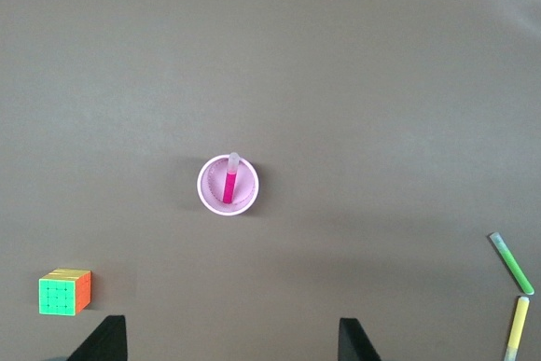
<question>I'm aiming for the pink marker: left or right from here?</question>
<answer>left</answer>
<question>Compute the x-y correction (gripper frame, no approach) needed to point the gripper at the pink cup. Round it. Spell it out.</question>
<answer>three inches to the left; two inches up</answer>
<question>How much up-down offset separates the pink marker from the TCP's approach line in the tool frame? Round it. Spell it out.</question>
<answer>four inches up</answer>
